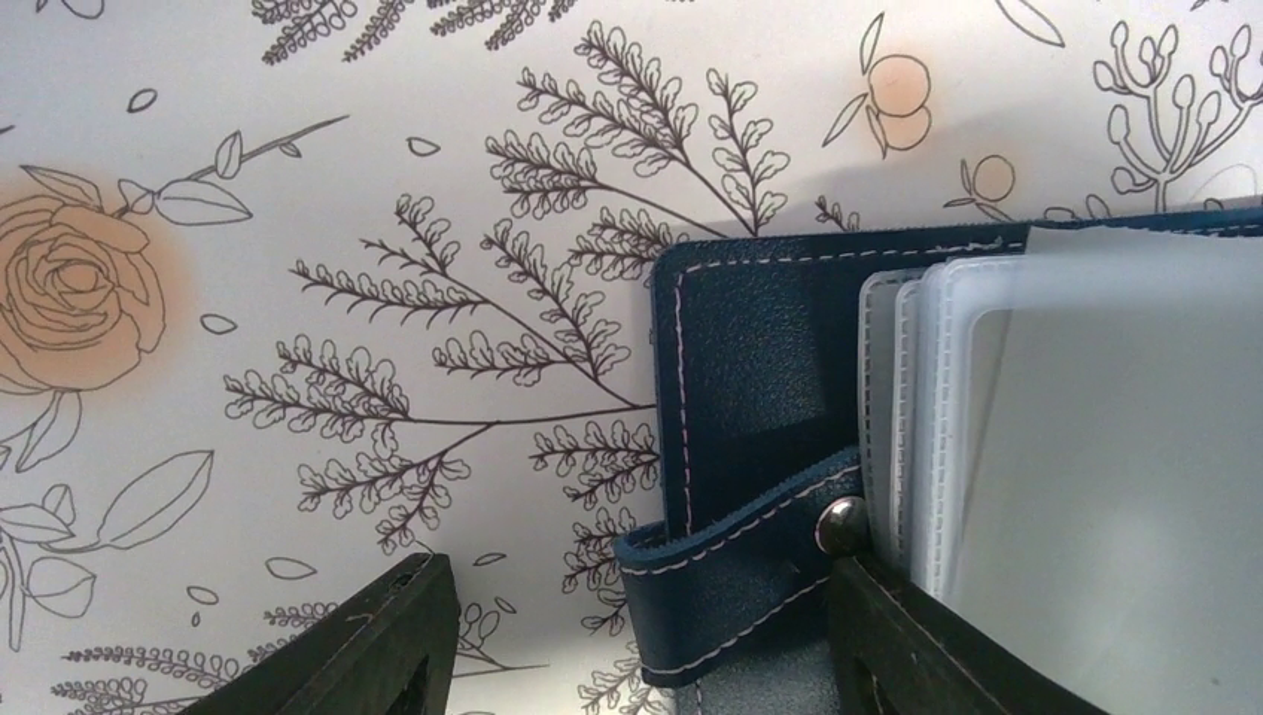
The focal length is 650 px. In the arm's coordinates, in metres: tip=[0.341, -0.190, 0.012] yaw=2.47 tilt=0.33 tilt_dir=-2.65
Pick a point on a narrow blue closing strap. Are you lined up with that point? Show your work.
Narrow blue closing strap: pixel (712, 581)
Spot straight below the gripper: (646, 588)
Offset right in the picture ≈ 0.008 m
Offset up in the picture ≈ 0.004 m
Picture right, in the arm's axes = (cos(yaw), sin(yaw)) = (cos(2.47), sin(2.47)) = (-0.783, 0.622)
Picture up, in the arm's axes = (-sin(yaw), cos(yaw)) = (-0.622, -0.783)
Move = offset right * picture right + offset up * picture up = 0.008 * (-0.783, 0.622) + 0.004 * (-0.622, -0.783) = (-0.009, 0.002) m
Goal = tip + move = (0.341, -0.190) + (-0.009, 0.002) = (0.332, -0.188) m
Length of the move = sqrt((-0.009)^2 + 0.002^2) = 0.009 m
Lined up (within 0.02 m)? 0.009 < 0.02, so yes
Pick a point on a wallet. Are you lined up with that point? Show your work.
Wallet: pixel (760, 641)
Spot straight below the gripper: (646, 588)
Offset right in the picture ≈ 0.017 m
Offset up in the picture ≈ -0.008 m
Picture right, in the arm's axes = (cos(yaw), sin(yaw)) = (cos(2.47), sin(2.47)) = (-0.783, 0.622)
Picture up, in the arm's axes = (-sin(yaw), cos(yaw)) = (-0.622, -0.783)
Move = offset right * picture right + offset up * picture up = 0.017 * (-0.783, 0.622) + (-0.008) * (-0.622, -0.783) = (-0.008, 0.017) m
Goal = tip + move = (0.341, -0.190) + (-0.008, 0.017) = (0.333, -0.173) m
Length of the move = sqrt((-0.008)^2 + 0.017^2) = 0.019 m
Lined up (within 0.02 m)? 0.019 < 0.02, so yes
